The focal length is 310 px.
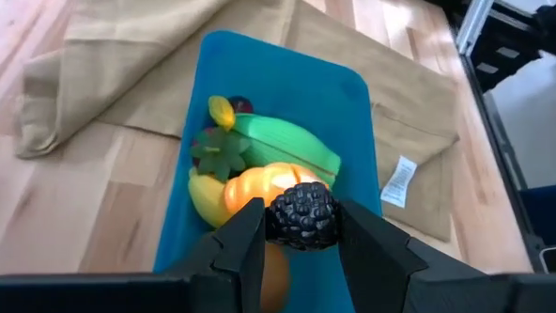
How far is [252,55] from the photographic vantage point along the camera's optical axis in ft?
0.72

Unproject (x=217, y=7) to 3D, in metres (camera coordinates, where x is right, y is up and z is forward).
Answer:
(-0.061, 0.150, 0.305)

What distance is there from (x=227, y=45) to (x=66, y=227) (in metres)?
0.16

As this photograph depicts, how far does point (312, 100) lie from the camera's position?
25.2 centimetres

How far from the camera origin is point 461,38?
466 millimetres

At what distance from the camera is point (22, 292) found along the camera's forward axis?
0.03 metres

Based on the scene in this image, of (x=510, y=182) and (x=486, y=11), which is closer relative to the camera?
(x=510, y=182)

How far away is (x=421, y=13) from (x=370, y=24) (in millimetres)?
131

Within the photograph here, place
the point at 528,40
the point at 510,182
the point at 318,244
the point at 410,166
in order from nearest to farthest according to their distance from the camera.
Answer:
the point at 318,244 < the point at 410,166 < the point at 510,182 < the point at 528,40

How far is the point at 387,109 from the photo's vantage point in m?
0.33

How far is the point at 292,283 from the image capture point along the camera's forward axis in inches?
8.45

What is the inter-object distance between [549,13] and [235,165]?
70.0cm

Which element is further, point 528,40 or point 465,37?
point 528,40

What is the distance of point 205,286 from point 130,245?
18.2 centimetres

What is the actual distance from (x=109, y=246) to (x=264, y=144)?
0.390 ft

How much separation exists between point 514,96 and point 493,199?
253.1 centimetres

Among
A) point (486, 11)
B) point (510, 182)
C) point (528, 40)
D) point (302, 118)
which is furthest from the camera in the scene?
point (528, 40)

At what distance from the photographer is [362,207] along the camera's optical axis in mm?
97

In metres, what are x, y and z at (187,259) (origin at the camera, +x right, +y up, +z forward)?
(-0.019, -0.022, 0.063)

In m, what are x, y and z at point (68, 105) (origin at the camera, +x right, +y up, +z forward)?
(-0.142, 0.034, 0.205)

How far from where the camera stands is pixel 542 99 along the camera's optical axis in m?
2.39

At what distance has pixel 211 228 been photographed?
21.0 cm

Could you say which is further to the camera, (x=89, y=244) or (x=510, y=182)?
(x=510, y=182)
